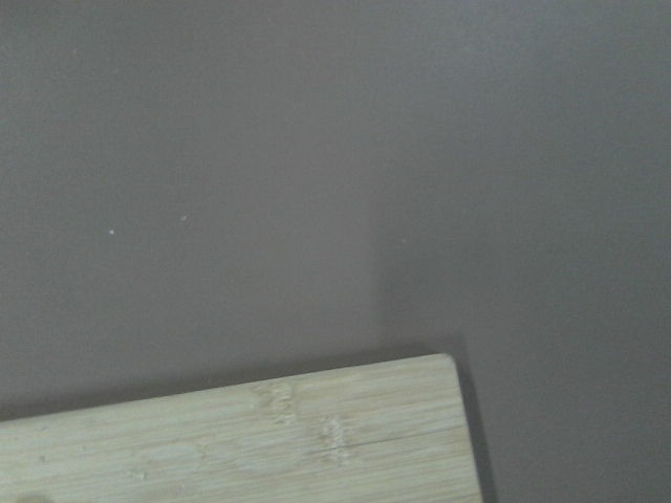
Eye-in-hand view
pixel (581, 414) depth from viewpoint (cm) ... 25.8
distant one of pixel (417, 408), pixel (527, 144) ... pixel (527, 144)
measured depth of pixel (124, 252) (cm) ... 25.1
